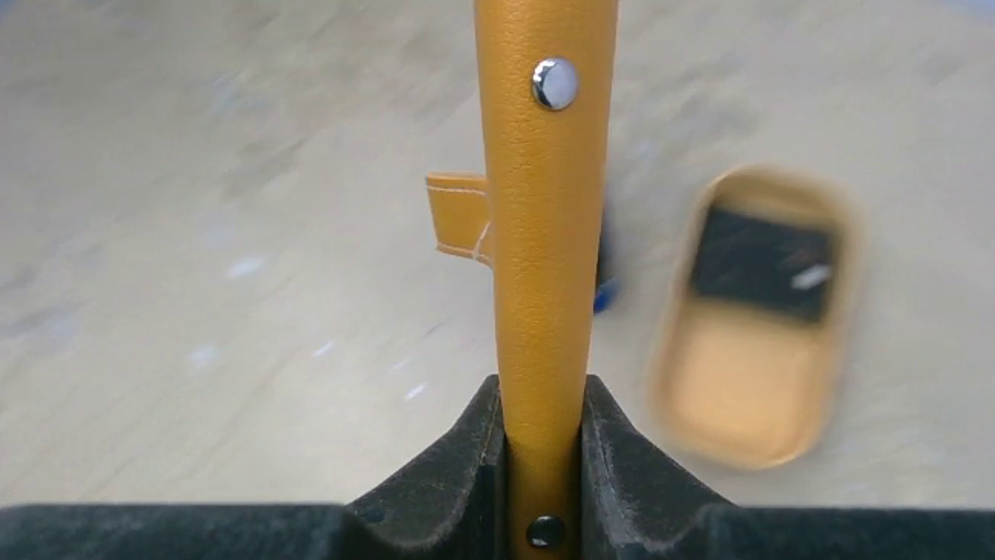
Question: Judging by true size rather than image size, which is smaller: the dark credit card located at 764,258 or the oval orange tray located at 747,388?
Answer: dark credit card

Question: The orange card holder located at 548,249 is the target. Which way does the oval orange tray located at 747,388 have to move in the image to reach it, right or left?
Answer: left

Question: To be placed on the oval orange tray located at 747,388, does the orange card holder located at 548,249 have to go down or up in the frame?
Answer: down

